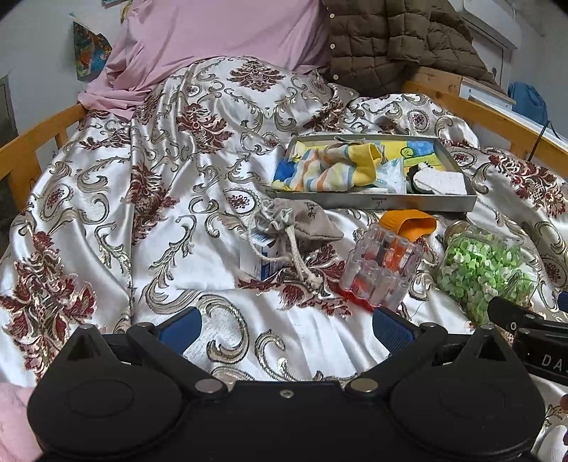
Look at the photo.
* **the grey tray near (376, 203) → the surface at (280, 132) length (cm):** 39.7
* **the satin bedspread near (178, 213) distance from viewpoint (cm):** 38.9
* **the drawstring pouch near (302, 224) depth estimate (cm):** 33.4
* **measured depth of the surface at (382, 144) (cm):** 57.9
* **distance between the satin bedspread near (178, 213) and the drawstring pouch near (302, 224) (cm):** 19.8
